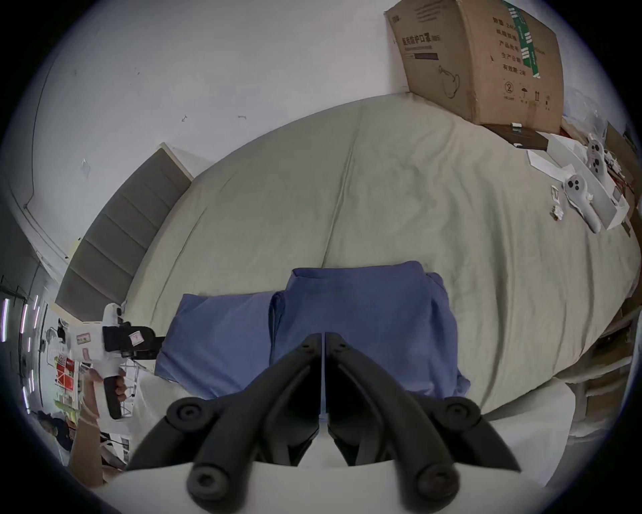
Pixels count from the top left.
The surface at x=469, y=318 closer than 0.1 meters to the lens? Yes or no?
No
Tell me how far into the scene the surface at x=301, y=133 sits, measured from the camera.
0.66 meters
